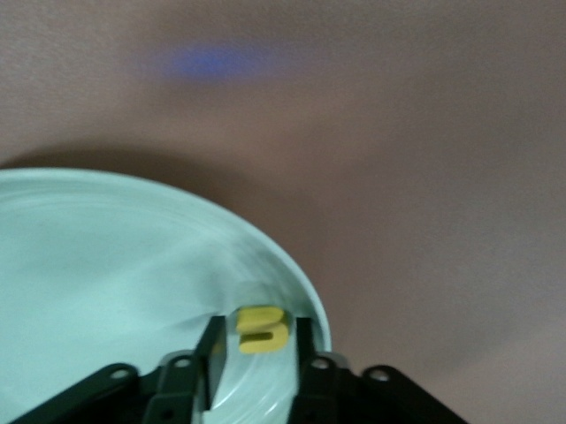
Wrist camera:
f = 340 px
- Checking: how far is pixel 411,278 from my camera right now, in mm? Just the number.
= 184
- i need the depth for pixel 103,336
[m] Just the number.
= 0.152
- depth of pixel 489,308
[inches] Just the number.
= 8.2
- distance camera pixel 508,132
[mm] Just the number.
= 156
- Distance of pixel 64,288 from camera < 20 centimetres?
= Yes
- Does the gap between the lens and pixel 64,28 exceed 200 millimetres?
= No
